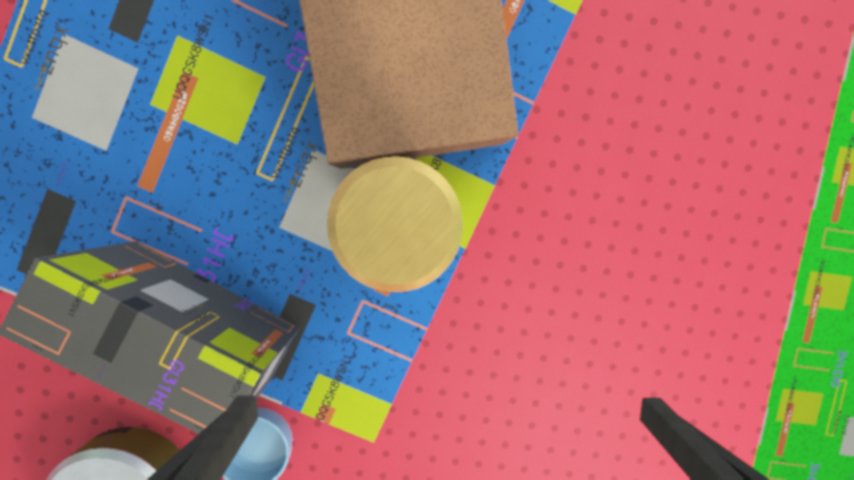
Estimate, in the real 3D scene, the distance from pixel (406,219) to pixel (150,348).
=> 16 centimeters
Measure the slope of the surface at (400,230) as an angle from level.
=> 0°
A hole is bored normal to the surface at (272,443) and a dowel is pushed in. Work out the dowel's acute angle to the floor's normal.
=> 0°
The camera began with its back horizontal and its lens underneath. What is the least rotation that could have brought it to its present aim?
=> 6°
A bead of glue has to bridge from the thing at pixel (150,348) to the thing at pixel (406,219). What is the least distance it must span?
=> 8 centimeters
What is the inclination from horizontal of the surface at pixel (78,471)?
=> 0°
